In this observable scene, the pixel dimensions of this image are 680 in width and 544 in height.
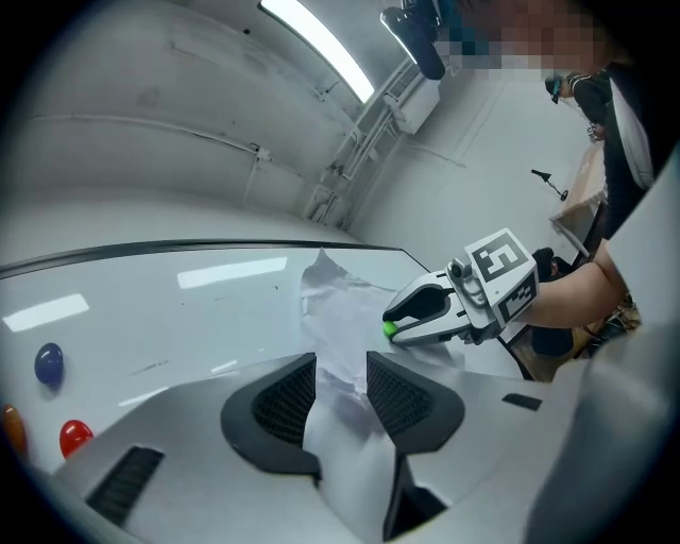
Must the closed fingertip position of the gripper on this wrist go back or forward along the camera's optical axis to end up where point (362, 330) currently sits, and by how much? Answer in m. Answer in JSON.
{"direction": "forward", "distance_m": 0.083}

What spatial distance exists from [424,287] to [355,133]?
88.77 inches

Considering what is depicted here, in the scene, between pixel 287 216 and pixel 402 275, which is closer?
pixel 402 275

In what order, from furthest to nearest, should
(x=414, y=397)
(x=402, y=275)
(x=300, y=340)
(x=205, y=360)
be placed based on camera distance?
(x=402, y=275), (x=300, y=340), (x=205, y=360), (x=414, y=397)

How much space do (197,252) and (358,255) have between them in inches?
12.92

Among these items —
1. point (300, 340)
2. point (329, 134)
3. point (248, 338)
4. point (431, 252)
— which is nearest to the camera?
point (248, 338)

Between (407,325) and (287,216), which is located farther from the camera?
(287,216)

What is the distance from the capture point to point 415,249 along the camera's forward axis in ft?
6.93

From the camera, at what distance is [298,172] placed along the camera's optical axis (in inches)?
63.50

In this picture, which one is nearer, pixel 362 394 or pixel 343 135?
pixel 362 394

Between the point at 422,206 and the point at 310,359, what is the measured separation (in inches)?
96.58

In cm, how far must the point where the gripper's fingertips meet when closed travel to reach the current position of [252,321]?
8.9

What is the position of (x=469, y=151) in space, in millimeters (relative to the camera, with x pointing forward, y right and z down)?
(1524, 1782, -1672)

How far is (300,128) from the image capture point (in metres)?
1.27

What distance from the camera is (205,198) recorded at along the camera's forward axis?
1.04 meters

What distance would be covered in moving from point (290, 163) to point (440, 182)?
1.94 m

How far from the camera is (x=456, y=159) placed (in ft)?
5.41

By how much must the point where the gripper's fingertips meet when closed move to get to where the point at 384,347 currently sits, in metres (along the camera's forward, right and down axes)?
(0.075, 0.048, 0.040)

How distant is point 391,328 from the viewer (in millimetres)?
213

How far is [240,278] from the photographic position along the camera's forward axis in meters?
0.16

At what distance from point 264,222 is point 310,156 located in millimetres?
999

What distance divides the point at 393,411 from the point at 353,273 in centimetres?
24.4

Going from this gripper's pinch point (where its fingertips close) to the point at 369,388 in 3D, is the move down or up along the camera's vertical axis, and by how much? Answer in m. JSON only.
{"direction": "down", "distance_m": 0.030}

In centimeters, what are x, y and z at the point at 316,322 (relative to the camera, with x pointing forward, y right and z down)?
(16.9, -2.5, 5.4)

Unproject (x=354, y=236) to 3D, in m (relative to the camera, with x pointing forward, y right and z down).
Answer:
(2.631, 0.254, -0.612)

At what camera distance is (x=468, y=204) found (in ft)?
5.46

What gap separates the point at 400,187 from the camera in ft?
7.03
